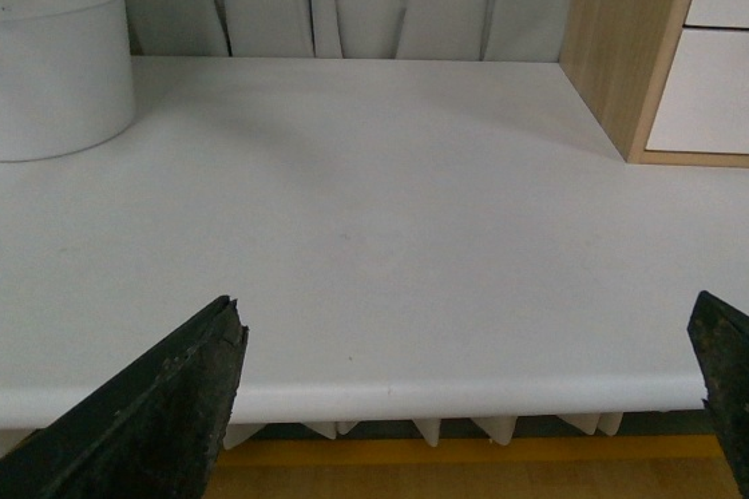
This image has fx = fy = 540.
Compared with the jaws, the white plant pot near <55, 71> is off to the left.
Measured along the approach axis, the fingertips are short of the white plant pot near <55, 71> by 32.0 cm.
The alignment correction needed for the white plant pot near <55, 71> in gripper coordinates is 27.6 cm to the left and 4.1 cm down.
